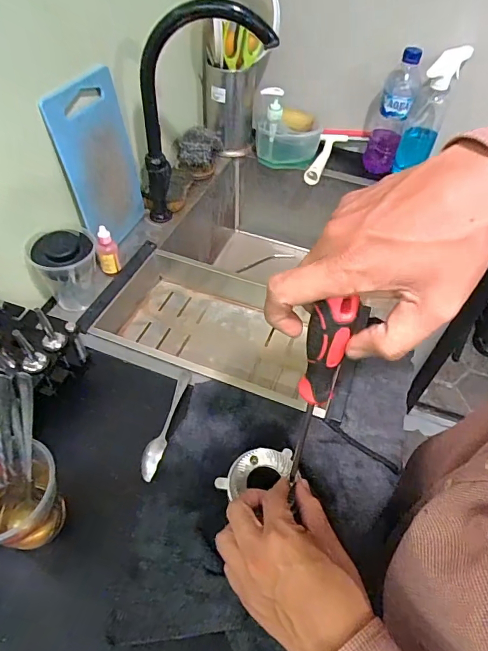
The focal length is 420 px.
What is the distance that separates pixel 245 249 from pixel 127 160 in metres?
0.422

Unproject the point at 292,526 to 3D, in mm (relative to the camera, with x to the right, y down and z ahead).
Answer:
(37, 154, 319)

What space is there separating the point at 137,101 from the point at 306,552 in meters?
0.686

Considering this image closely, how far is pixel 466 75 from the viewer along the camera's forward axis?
43.05 inches

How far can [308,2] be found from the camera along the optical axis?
1.113 metres

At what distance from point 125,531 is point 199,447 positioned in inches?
4.43

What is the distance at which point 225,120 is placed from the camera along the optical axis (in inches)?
33.84

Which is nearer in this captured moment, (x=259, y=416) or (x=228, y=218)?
(x=259, y=416)

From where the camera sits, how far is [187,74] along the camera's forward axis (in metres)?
0.780

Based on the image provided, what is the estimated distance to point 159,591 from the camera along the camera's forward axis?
390 millimetres

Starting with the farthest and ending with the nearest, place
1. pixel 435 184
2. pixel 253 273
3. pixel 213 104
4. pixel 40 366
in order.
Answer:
1. pixel 253 273
2. pixel 213 104
3. pixel 40 366
4. pixel 435 184

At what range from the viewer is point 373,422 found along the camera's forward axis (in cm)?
51.3

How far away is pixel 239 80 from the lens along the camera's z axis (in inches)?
32.52

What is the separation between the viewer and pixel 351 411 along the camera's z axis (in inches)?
20.31

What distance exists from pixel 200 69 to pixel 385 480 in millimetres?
765

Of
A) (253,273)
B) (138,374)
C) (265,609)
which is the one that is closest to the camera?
(265,609)

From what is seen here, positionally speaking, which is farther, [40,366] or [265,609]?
[40,366]

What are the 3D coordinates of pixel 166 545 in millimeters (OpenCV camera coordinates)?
(-76, 217, 412)

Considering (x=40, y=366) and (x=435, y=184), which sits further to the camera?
(x=40, y=366)

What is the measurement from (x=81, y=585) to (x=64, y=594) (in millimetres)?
16

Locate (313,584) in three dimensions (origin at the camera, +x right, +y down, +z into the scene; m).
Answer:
(0.050, 0.185, 0.298)

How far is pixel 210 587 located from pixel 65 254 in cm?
41.3

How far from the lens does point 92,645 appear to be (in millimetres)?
364
